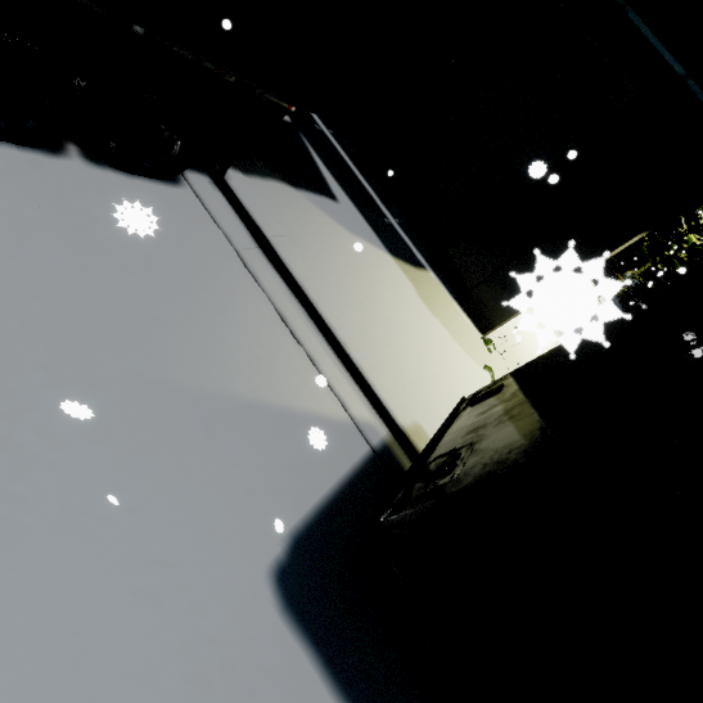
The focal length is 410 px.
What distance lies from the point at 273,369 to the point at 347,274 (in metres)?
2.31

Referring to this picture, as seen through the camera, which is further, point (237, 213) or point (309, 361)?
point (237, 213)

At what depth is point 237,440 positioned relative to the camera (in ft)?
12.8

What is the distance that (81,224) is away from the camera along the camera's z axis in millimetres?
3982

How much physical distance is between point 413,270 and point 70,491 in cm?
660

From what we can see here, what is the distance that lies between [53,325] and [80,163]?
2118 mm

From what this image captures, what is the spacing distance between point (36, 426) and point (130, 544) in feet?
3.46

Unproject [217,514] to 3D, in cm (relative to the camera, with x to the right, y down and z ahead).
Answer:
(-109, 133, 343)

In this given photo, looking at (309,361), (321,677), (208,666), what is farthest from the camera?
(309,361)

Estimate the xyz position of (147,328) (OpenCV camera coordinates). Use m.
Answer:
(-1.91, -0.22, 3.88)

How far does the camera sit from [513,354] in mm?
9385

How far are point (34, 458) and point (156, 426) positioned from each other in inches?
32.9

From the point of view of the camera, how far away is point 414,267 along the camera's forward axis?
8.18 meters

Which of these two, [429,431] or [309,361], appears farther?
[429,431]

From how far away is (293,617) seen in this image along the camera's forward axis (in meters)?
3.43

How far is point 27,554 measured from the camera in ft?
8.42

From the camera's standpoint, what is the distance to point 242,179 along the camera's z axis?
5688 millimetres

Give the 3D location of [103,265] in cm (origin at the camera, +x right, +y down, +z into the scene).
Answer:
(-235, -82, 390)

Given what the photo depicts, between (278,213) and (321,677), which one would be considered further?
(278,213)

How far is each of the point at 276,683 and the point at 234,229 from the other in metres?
4.72

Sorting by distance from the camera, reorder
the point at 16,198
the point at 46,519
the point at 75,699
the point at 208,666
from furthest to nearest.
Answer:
the point at 16,198 → the point at 208,666 → the point at 46,519 → the point at 75,699

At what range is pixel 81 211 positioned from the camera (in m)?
4.04

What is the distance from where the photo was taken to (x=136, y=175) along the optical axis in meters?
4.81
